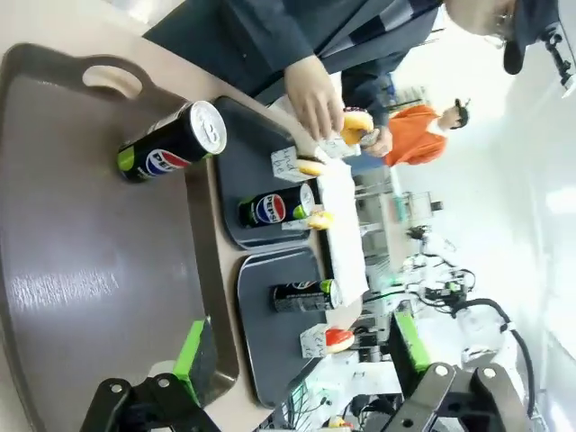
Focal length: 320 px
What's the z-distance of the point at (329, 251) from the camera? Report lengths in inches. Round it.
35 in

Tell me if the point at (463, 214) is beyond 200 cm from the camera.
yes

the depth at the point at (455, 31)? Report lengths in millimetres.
3229 mm

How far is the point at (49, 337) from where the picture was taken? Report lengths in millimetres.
209 mm

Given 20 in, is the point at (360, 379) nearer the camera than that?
no

